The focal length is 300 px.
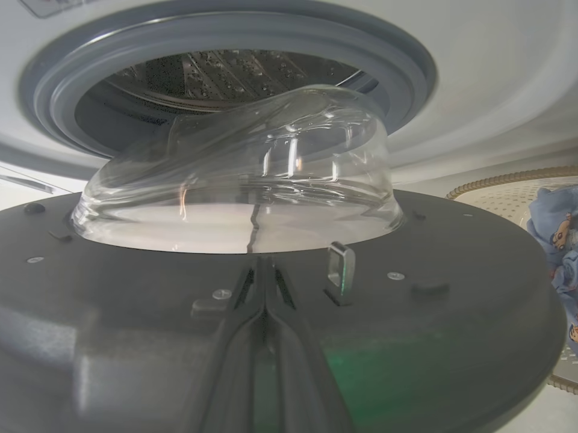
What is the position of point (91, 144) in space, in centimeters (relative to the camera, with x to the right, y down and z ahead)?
(-15.4, -5.7, 22.1)

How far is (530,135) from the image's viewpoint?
32.3 centimetres

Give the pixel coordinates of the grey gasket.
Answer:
(53,91)

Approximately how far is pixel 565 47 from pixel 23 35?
0.950ft

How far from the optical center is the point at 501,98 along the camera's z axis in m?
0.25

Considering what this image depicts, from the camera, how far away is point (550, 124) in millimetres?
296

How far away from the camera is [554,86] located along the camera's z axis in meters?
0.24

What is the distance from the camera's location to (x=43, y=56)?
14.0 cm

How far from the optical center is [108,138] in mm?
232

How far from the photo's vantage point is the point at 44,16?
0.386 feet

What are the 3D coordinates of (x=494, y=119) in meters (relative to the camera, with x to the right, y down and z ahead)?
(0.187, -0.088, 0.296)

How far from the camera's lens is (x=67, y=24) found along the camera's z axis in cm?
12.4

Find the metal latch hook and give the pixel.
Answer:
(341, 264)

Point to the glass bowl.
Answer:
[245, 168]
